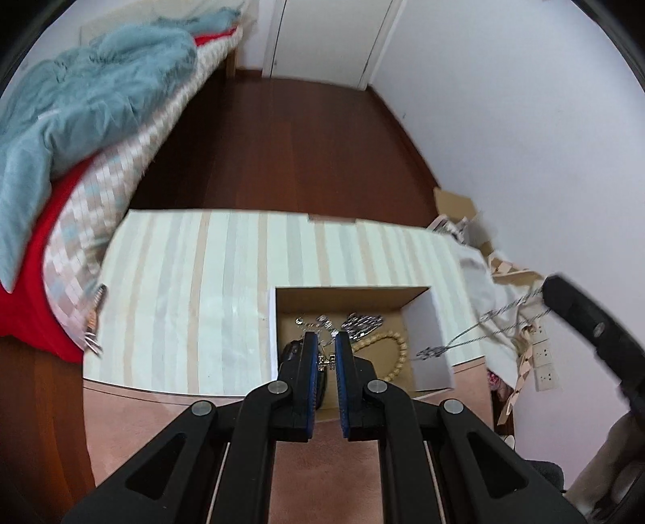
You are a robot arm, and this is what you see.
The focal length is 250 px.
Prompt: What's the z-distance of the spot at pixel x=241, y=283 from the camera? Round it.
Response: 0.29 meters

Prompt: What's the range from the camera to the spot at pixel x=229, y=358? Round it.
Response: 0.25 meters

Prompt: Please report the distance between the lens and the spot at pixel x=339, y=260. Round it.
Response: 0.34 meters

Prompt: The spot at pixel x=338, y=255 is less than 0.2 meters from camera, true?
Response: nope

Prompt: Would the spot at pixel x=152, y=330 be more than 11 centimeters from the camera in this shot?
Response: yep

